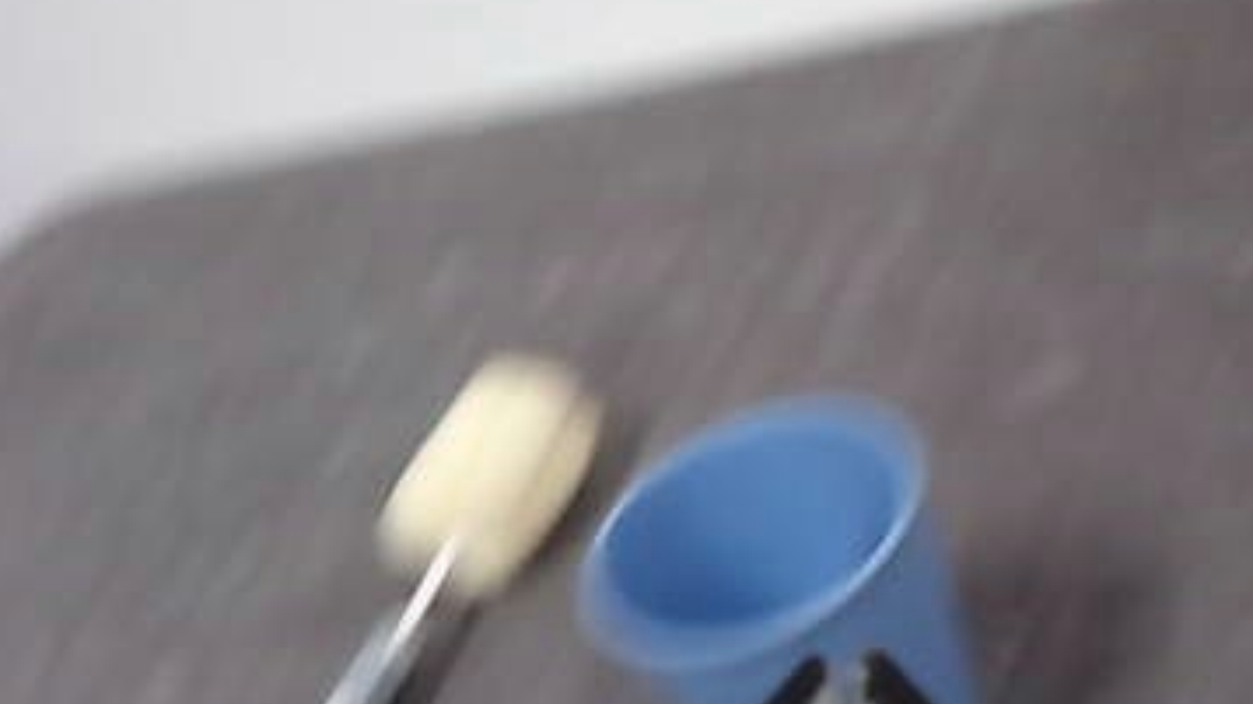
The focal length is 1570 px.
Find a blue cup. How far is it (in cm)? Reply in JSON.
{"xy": [775, 544], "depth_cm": 40.9}
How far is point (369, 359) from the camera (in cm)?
72.2
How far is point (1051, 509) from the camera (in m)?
0.492
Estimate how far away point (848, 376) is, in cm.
58.6
